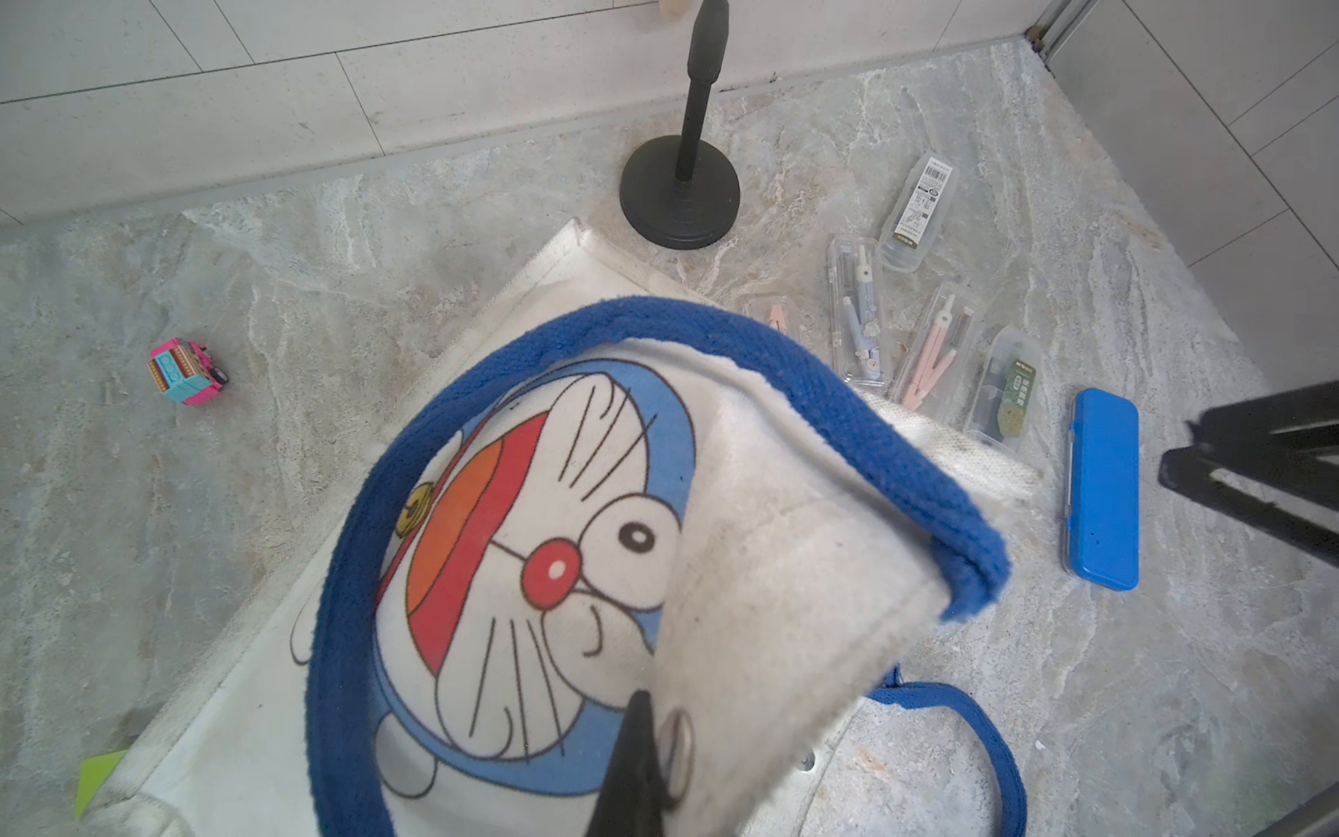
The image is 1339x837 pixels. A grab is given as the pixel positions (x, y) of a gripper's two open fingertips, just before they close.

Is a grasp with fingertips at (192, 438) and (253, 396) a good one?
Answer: No

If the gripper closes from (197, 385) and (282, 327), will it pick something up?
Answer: No

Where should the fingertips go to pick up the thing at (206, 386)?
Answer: [[156, 401], [235, 352]]

